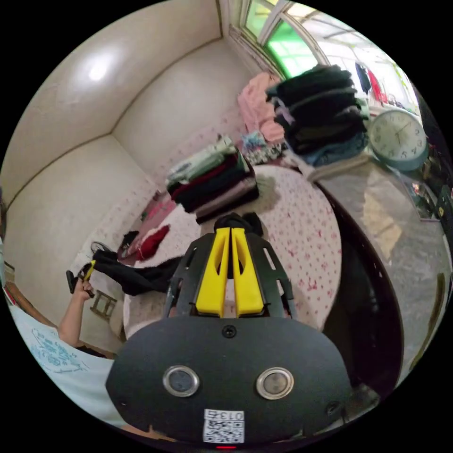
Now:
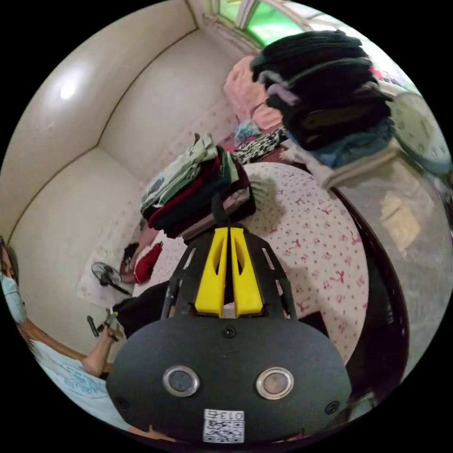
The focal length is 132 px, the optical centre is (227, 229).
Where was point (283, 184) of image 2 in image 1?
[280, 181]
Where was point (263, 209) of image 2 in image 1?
[264, 196]
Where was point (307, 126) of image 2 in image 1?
[298, 138]
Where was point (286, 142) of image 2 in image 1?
[285, 151]
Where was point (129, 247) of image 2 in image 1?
[129, 234]
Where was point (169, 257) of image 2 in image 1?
[177, 235]
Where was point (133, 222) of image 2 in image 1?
[135, 212]
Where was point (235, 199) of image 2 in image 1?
[245, 185]
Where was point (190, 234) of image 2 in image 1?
[205, 211]
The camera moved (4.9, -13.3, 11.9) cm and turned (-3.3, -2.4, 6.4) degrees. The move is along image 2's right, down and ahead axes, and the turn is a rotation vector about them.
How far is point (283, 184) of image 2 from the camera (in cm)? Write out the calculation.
In image 1: (280, 181)
Lens distortion: too large to triangulate
Depth ≈ 42.9 cm
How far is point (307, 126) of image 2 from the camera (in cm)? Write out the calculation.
In image 1: (298, 138)
Lens distortion: too large to triangulate
Depth ≈ 21.2 cm
